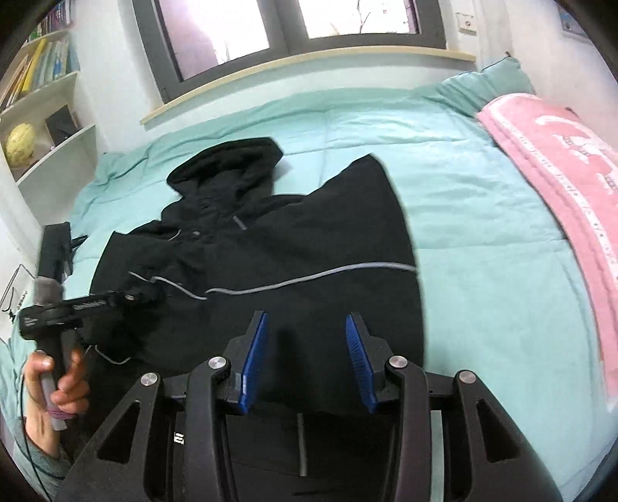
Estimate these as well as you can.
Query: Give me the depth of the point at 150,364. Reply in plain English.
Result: 8.4 inches from the camera.
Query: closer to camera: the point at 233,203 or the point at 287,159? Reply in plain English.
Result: The nearer one is the point at 233,203.
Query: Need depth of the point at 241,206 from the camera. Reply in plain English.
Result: Close to 15.6 inches.
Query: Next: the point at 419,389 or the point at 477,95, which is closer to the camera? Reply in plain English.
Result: I'd say the point at 419,389.
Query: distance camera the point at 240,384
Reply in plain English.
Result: 2.8 inches, roughly.
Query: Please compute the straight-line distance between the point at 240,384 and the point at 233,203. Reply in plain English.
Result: Straight line: 14.7 inches.
